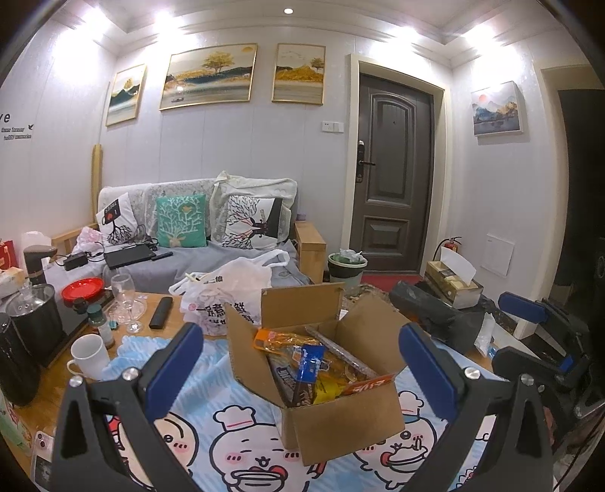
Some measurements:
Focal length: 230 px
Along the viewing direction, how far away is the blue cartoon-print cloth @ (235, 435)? 251 mm
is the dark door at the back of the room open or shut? shut
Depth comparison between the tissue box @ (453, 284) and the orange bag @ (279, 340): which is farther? the tissue box
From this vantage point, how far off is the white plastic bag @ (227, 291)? 432 mm
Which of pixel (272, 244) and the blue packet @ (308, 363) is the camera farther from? pixel (272, 244)
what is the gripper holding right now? nothing
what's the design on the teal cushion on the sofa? a white tree-like design
